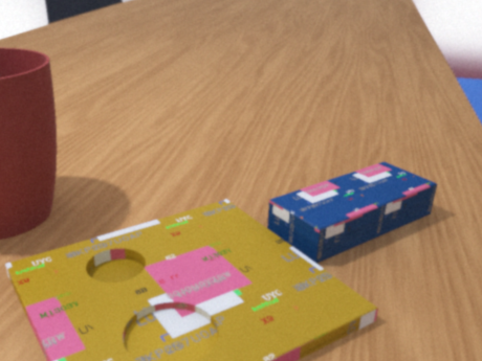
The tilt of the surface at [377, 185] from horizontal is 0 degrees.
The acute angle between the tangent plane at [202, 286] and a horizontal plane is 0 degrees.
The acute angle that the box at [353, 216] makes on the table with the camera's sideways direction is 37 degrees.
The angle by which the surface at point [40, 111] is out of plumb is 2 degrees.
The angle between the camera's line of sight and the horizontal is 26 degrees.
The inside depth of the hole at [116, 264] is 8 mm.
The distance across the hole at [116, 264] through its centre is 33 mm.
